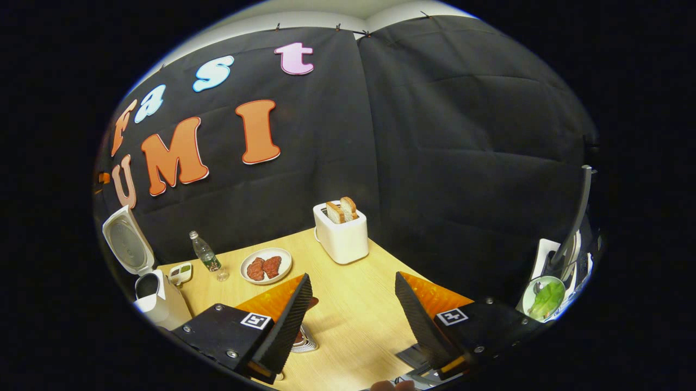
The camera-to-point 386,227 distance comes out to 893 mm.
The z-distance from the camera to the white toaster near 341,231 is 439 mm.
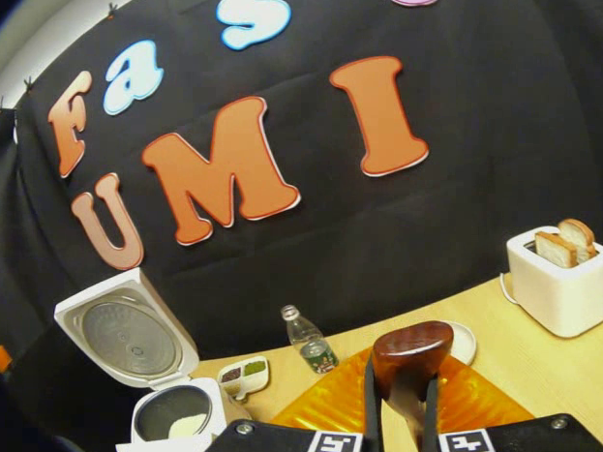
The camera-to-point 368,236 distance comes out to 692 mm.
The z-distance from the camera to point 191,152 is 700 mm.
